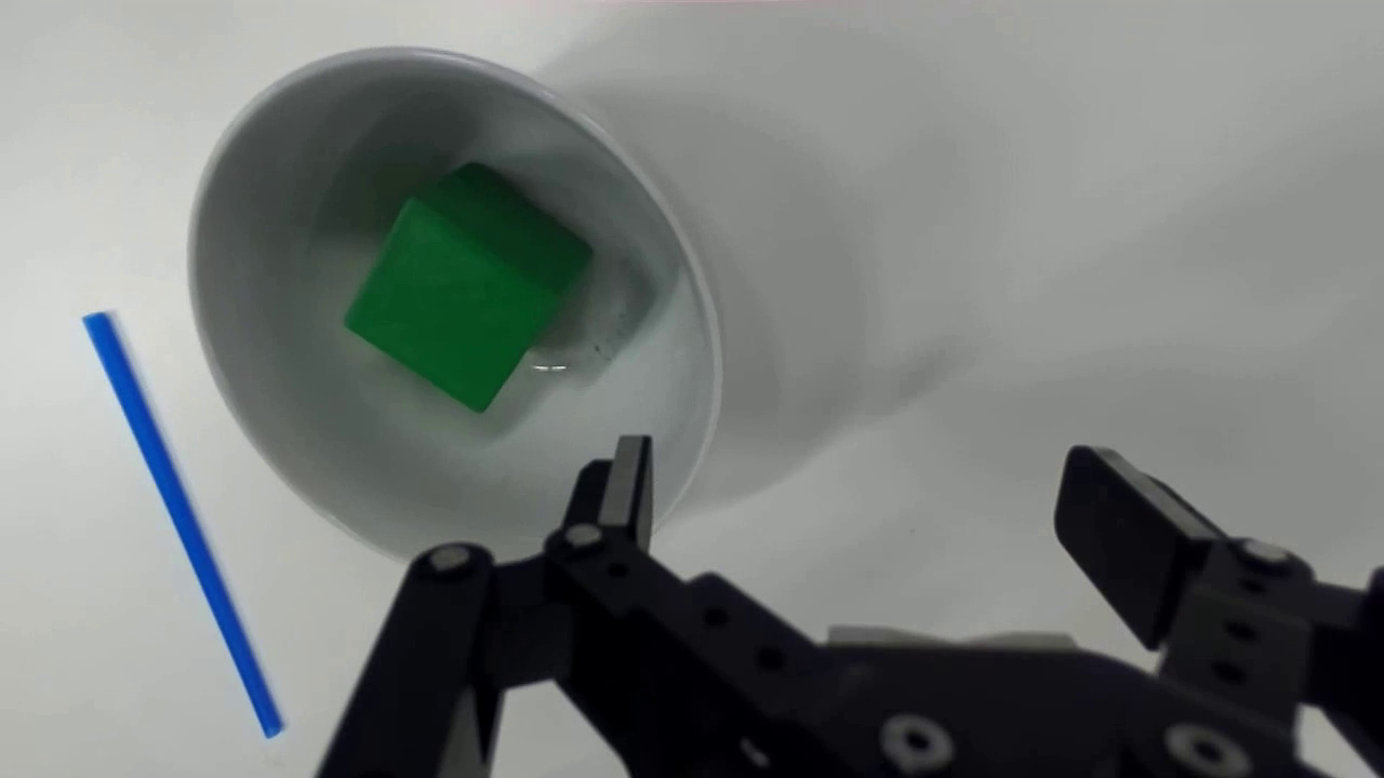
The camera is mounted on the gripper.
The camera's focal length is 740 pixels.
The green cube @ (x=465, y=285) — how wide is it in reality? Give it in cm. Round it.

5cm.

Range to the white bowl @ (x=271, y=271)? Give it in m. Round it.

0.23m.

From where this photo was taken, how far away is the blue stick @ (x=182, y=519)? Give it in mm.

359mm.

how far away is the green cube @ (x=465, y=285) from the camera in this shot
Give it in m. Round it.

0.22m.

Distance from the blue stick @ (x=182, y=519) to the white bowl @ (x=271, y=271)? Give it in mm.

201mm.

